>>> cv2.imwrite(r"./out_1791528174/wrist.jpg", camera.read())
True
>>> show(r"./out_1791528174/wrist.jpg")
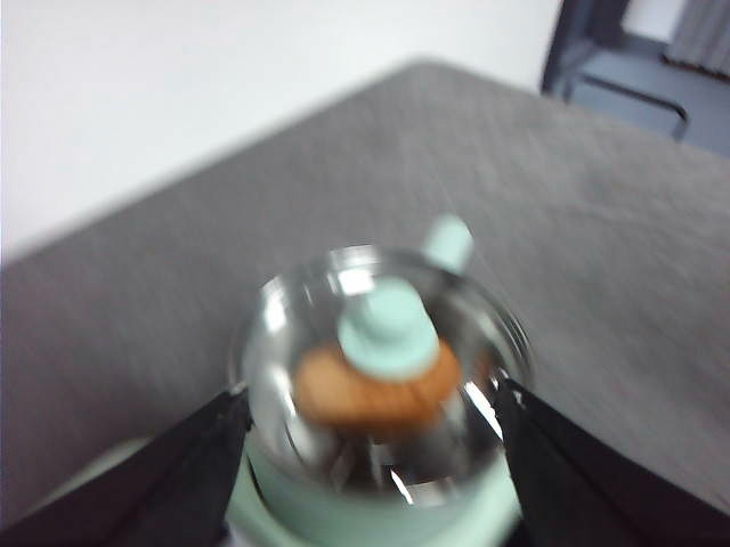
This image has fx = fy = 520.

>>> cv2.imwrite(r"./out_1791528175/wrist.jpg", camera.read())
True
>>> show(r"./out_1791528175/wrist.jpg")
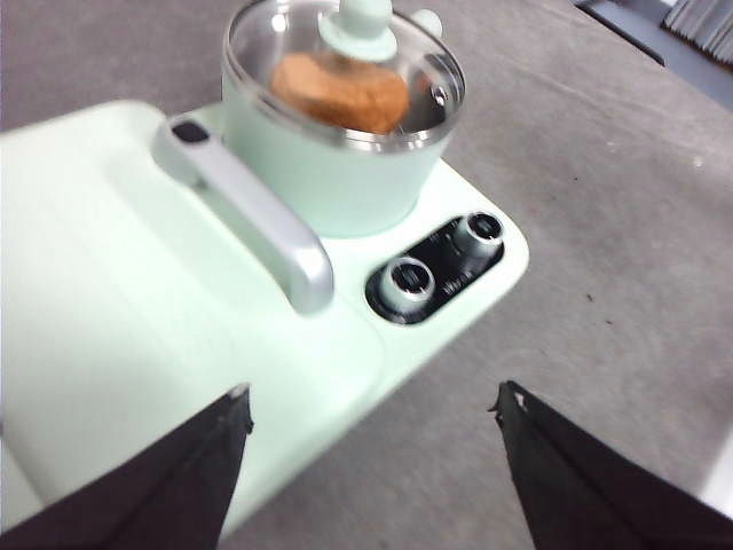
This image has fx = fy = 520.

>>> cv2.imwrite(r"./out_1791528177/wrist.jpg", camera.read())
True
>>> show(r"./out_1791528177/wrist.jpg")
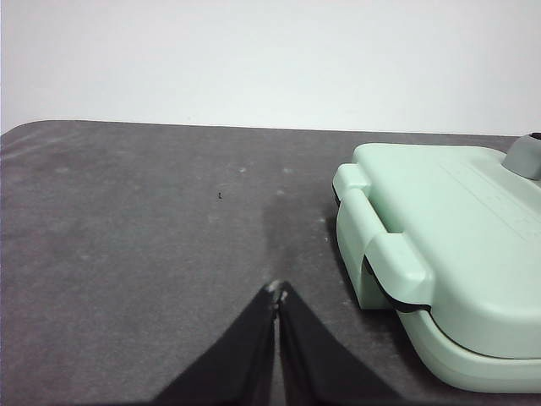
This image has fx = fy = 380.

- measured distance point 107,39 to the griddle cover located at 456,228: 0.609 m
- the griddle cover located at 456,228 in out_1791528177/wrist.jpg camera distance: 0.259 m
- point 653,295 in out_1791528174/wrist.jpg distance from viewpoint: 0.518 m
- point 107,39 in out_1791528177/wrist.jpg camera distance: 0.626 m
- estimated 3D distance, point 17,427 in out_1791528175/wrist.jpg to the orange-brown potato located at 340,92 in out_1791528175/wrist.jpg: 0.247 m
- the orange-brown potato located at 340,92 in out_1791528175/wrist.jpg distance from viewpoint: 0.330 m
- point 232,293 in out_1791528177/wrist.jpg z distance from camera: 0.314 m
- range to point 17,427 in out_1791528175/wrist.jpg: 0.223 m
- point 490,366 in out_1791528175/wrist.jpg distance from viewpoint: 0.402 m
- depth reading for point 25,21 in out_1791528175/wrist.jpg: 0.494 m
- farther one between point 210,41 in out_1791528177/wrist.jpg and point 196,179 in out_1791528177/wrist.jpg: point 210,41 in out_1791528177/wrist.jpg
